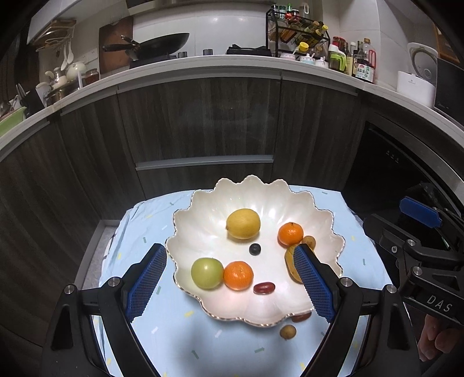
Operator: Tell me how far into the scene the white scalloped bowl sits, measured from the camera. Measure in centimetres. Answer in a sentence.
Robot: The white scalloped bowl is at a depth of 31.6 centimeters.
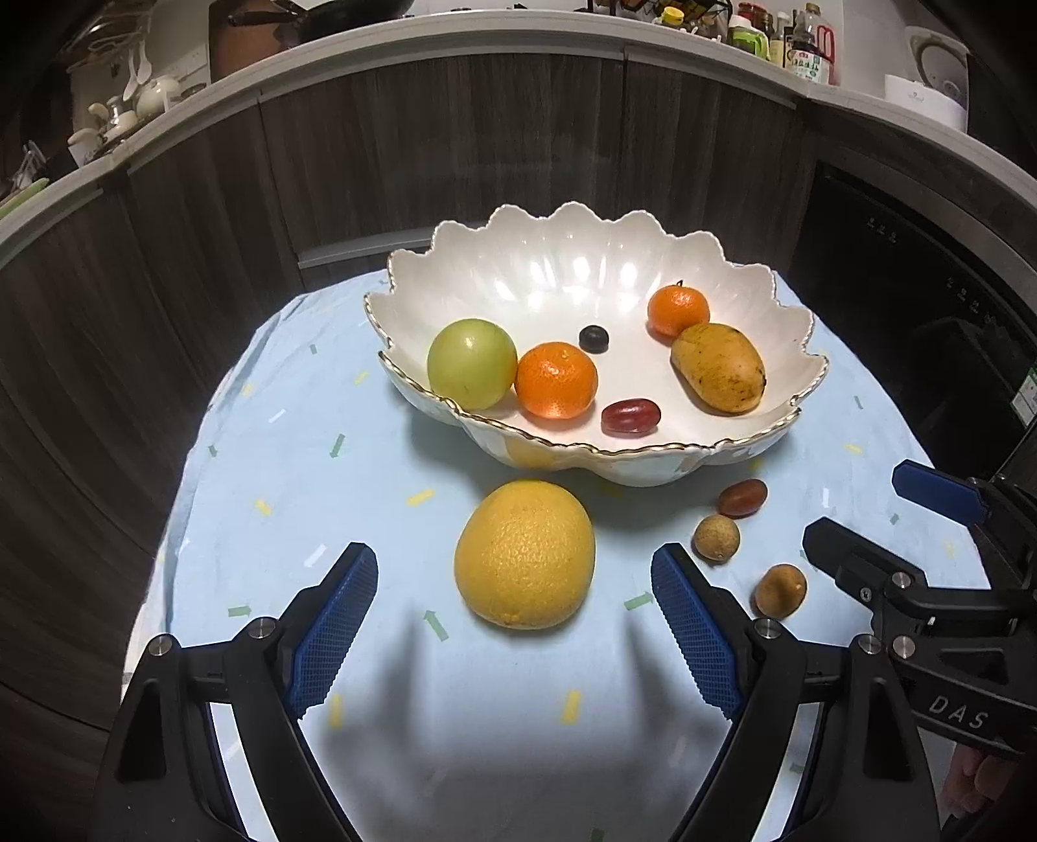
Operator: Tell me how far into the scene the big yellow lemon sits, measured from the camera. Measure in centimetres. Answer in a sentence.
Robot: The big yellow lemon is at a depth of 12.8 centimeters.
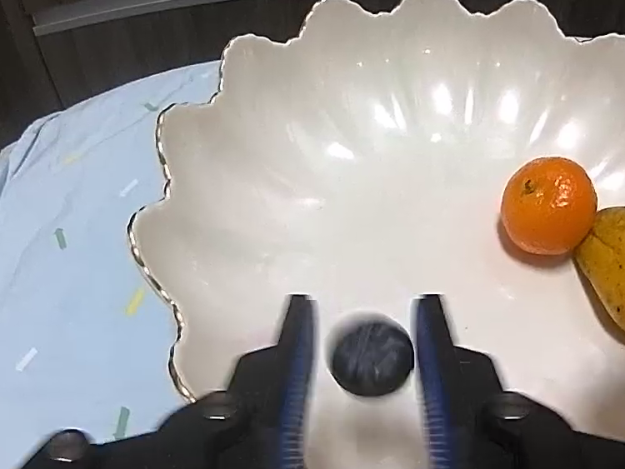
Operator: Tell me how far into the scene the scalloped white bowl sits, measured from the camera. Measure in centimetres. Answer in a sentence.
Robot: The scalloped white bowl is at a depth of 27.6 centimeters.
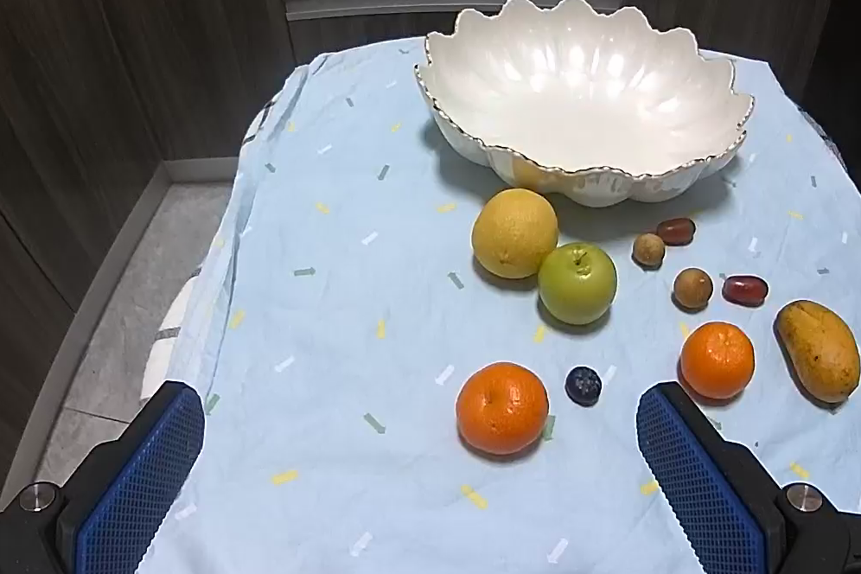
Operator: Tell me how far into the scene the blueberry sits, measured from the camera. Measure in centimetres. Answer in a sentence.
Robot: The blueberry is at a depth of 27.4 centimeters.
